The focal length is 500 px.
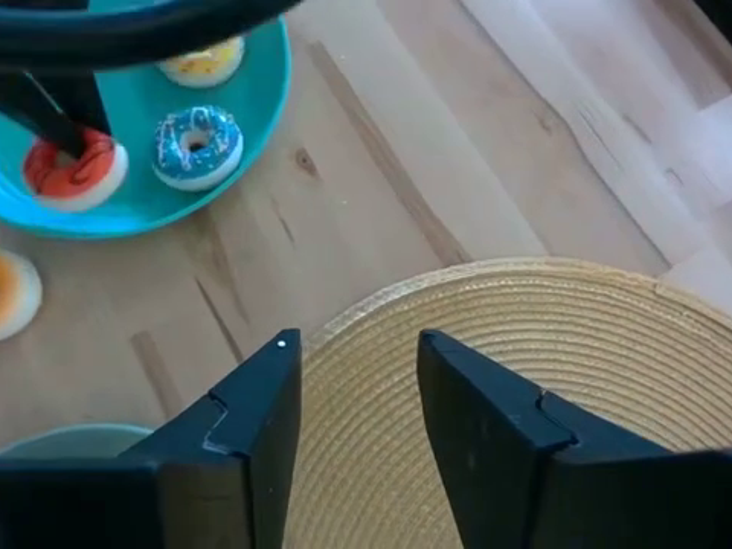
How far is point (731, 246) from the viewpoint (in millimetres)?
296

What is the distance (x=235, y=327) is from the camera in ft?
0.83

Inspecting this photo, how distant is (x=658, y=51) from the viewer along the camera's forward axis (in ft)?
1.07

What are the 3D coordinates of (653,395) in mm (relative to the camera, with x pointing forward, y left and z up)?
(267, -147, -63)

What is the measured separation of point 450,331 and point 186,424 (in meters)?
0.21

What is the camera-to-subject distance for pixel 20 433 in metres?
0.23

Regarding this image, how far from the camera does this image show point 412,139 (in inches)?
11.50

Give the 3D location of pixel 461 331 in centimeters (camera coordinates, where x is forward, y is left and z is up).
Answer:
(26.4, -4.9, -3.0)

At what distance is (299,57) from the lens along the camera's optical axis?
29.8cm

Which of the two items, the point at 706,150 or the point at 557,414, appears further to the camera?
the point at 706,150

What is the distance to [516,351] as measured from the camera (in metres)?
0.27

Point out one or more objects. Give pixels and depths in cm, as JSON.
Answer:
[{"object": "woven mat", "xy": [569, 351], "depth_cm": 26.8}]

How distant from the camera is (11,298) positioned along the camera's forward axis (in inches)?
8.93

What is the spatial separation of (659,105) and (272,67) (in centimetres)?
23.5

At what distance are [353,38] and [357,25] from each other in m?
0.01

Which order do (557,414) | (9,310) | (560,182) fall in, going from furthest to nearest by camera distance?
(560,182)
(9,310)
(557,414)

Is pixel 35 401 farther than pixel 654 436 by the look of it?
No

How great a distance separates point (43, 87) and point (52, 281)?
106 mm
